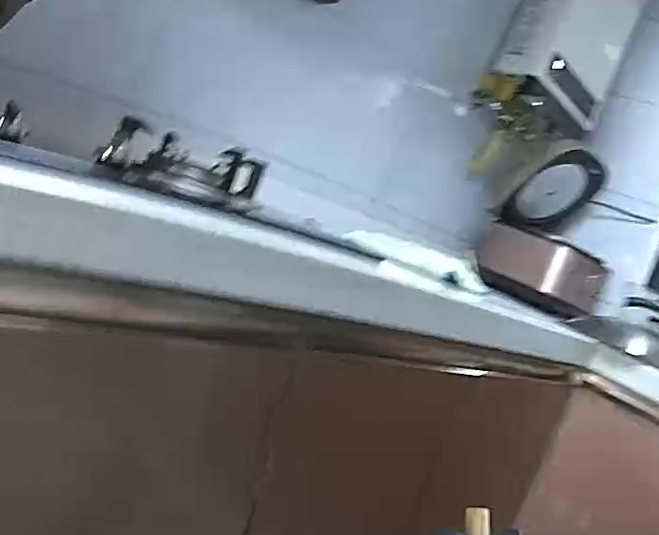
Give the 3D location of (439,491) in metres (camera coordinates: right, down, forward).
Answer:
(0.137, 0.289, 0.707)

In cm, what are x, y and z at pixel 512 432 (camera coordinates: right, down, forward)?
(26.1, 23.5, 78.5)

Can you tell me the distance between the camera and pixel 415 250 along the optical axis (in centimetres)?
81.0

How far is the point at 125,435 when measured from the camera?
1.282 feet

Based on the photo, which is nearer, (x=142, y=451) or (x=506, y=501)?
(x=142, y=451)

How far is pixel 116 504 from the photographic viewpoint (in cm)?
39.8

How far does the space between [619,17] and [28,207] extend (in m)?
1.53

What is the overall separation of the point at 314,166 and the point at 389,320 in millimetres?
657

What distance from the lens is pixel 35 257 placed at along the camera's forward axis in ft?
1.02

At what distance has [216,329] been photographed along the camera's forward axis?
0.42 m

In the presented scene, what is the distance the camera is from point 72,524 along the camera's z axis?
14.72 inches

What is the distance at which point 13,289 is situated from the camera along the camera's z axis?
1.020 feet

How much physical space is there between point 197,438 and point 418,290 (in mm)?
239

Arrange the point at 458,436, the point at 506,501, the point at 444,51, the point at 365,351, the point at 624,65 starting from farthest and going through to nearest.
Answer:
1. the point at 624,65
2. the point at 444,51
3. the point at 506,501
4. the point at 458,436
5. the point at 365,351

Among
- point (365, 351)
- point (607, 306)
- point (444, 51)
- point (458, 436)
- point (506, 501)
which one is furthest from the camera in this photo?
point (607, 306)

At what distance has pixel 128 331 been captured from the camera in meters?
0.37

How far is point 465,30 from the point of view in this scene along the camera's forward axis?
1.25 metres

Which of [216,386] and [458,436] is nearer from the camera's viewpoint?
[216,386]

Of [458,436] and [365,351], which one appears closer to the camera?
[365,351]

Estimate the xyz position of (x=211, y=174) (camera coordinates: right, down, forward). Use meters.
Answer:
(-0.140, -0.110, 0.671)

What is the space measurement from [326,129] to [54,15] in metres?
0.56

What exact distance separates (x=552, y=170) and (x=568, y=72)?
256mm

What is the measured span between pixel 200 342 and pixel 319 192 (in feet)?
2.56
